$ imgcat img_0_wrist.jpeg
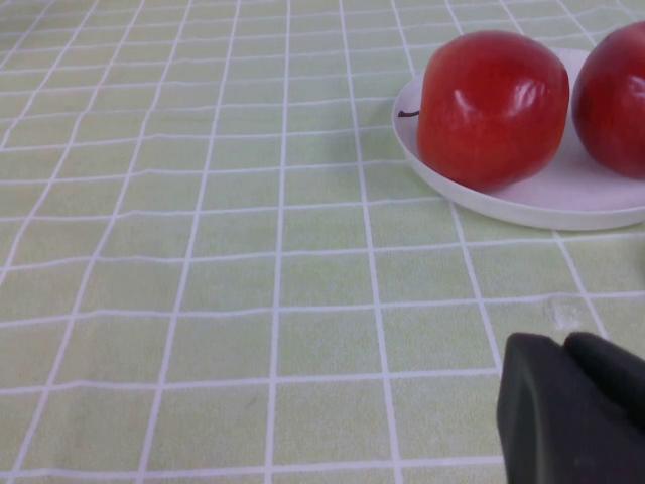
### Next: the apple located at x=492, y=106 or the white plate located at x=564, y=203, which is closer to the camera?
the apple

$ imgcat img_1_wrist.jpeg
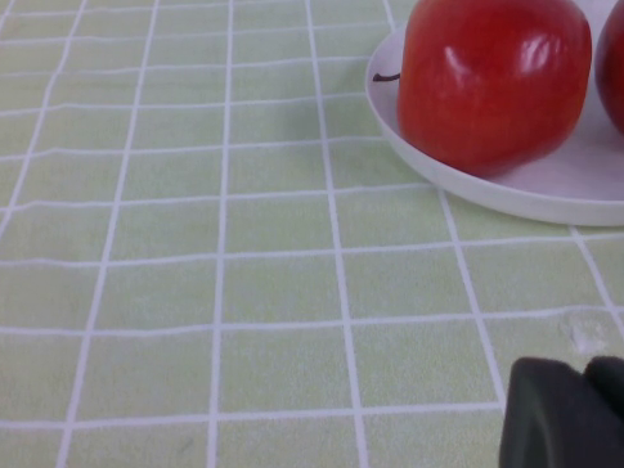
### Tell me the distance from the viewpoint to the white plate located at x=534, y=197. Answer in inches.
12.3 inches

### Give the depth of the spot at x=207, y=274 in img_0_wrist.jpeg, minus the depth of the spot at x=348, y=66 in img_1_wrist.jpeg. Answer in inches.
-4.7 inches

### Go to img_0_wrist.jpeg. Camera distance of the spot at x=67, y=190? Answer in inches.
14.8 inches

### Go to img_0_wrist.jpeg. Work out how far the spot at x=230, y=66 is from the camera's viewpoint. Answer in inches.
19.2 inches

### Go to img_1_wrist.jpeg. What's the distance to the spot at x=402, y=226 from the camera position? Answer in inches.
13.0 inches

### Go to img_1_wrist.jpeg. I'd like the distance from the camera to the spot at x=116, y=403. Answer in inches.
10.4 inches

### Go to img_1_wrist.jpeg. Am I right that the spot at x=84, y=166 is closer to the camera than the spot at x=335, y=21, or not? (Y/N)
Y

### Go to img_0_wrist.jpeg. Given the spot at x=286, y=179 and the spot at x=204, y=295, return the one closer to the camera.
the spot at x=204, y=295

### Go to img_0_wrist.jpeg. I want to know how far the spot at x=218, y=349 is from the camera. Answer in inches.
10.9 inches

